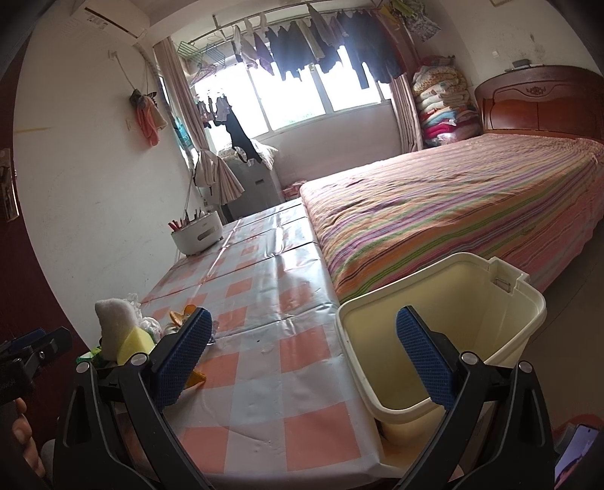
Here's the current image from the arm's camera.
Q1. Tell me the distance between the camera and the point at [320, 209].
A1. 0.828 metres

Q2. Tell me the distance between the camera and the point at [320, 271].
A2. 0.402 metres

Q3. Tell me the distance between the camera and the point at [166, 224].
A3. 1.178 metres

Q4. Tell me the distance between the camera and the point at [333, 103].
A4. 2.528 metres

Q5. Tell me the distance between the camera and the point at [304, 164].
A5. 2.723 metres

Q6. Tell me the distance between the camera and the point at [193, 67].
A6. 1.609 metres

